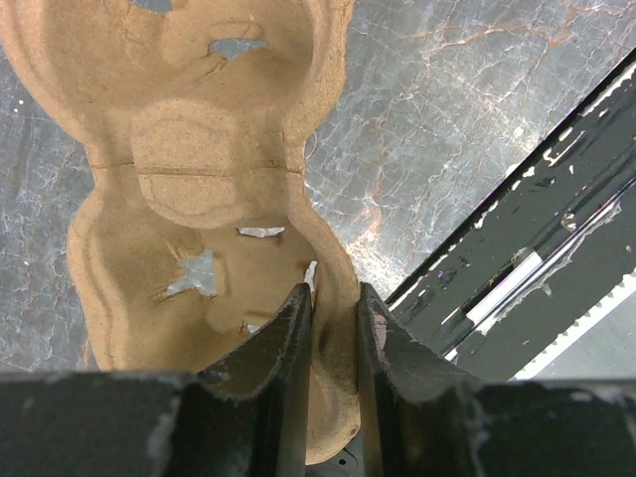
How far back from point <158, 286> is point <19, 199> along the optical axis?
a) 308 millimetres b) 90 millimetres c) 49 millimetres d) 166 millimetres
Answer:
d
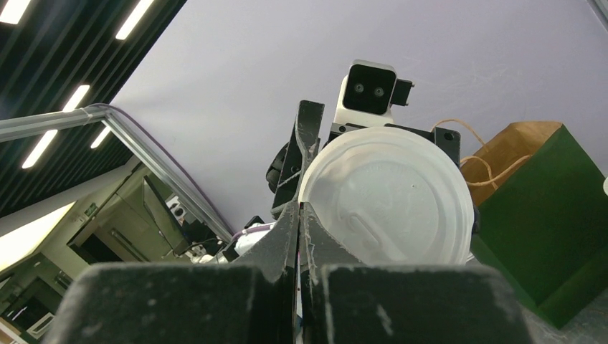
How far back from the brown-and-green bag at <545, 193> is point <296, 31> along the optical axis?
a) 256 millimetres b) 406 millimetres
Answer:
a
